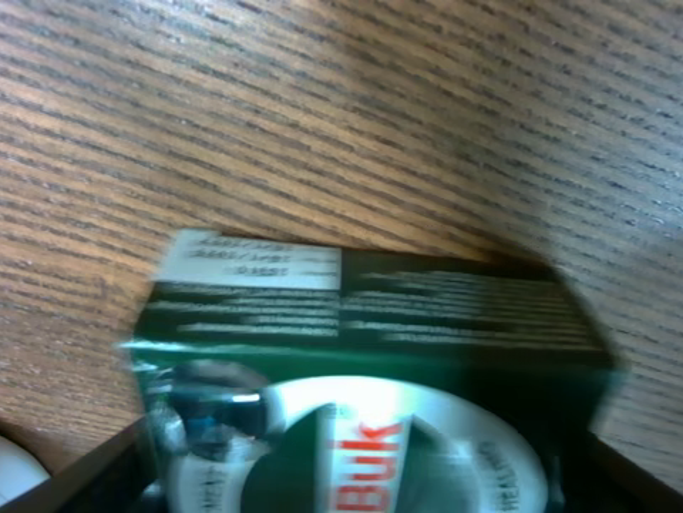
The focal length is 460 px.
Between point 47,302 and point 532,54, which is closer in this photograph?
point 532,54

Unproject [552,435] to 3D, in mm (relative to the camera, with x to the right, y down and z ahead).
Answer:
(31, 27, 67)

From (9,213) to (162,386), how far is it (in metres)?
0.041

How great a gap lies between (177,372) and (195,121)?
3.5 centimetres

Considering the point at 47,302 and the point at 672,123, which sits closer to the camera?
the point at 672,123

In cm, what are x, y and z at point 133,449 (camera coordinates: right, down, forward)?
(-3.2, 3.0, 7.3)

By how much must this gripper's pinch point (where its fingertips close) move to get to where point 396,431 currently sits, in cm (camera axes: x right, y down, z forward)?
(0.5, -0.9, -3.0)

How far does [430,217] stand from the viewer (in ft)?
0.239

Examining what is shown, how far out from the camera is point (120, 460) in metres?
0.069

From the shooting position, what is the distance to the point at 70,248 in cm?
7.9

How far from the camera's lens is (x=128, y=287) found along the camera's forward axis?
0.083 m

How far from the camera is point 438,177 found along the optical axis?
69mm

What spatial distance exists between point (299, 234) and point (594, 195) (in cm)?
4.7

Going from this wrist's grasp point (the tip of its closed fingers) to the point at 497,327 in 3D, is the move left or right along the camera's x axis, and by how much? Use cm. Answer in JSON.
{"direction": "right", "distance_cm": 1.9}

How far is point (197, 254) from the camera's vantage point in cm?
7.3

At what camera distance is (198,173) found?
71 millimetres

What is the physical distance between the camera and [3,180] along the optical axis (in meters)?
0.074

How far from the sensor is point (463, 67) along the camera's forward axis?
0.201 feet

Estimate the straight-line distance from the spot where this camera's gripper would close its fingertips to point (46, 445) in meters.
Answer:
0.072

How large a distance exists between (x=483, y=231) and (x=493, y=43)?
0.092 feet

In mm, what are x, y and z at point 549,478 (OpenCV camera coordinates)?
(33, 35, 71)

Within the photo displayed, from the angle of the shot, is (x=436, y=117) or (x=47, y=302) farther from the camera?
(x=47, y=302)

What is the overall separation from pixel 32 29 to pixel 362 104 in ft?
0.147

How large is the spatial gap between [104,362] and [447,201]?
73mm
